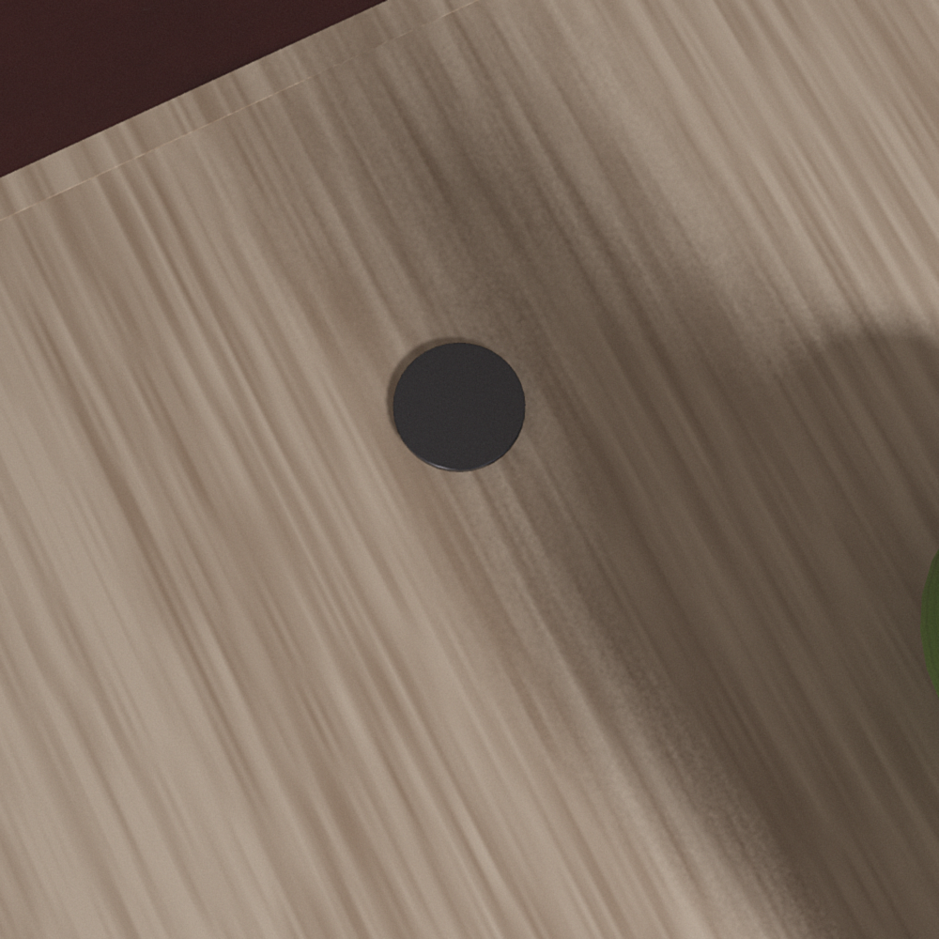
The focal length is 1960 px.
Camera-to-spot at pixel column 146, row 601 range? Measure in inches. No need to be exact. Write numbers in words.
Fourteen inches.
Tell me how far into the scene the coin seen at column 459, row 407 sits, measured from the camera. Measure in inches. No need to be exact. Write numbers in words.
Fifteen inches.
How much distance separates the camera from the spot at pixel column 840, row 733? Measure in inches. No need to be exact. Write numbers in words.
Fourteen inches.
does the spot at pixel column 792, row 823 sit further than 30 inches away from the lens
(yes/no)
No.
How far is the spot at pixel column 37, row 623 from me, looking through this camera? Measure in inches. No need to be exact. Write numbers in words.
Fourteen inches.
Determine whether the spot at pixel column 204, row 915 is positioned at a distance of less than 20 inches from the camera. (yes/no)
Yes.
